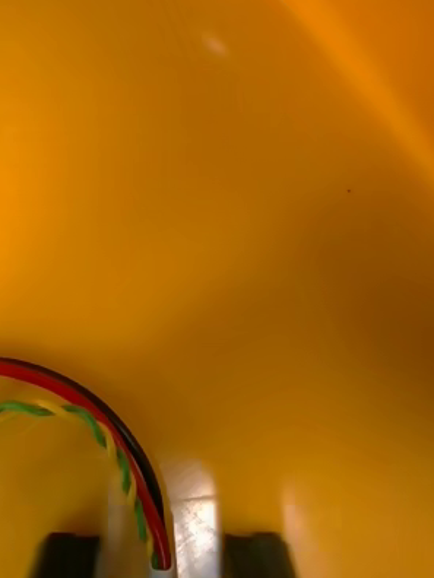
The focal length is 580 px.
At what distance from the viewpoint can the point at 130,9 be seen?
7.2 cm

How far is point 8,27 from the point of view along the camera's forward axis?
2.82 inches

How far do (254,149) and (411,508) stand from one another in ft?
0.22

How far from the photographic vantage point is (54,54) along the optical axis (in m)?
0.07

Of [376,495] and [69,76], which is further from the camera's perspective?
[376,495]

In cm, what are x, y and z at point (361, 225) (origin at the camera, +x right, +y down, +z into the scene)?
(2.1, -0.9, 8.4)

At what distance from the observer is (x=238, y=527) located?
10.1 cm

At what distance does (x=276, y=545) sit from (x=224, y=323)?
0.04 metres

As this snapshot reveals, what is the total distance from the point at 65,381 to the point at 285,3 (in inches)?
2.43

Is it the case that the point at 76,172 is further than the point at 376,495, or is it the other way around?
the point at 376,495

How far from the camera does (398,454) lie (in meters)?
0.10

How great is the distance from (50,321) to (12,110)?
0.03 m

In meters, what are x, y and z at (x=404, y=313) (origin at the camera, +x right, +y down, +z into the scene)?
(0.028, 0.004, 0.089)

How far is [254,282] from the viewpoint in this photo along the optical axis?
0.09 m

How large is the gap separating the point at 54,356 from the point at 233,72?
49mm

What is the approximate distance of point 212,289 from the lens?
8.6cm

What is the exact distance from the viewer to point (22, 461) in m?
0.09

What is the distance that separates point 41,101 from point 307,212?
0.131ft

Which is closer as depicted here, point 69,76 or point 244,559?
point 69,76

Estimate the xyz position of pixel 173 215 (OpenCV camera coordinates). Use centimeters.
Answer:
(-0.6, -1.1, 8.2)

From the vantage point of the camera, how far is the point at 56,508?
0.10 meters
